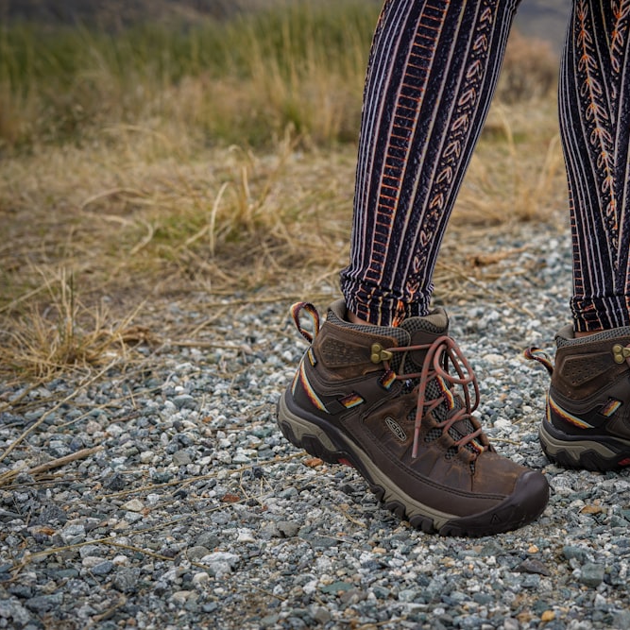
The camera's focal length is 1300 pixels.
Depth of the dry stick at pixel <200, 477> from the viewer?
A: 1.34 m B: 1.92 m
-> A
Depth of the rubber outsole at pixel <398, 498> from the viewer?
A: 0.64 m B: 1.21 m C: 0.33 m
-> B
Depth of the boot tongue at pixel <416, 363> from the viewer?
A: 0.56 m B: 0.26 m C: 2.62 m D: 1.21 m
-> D
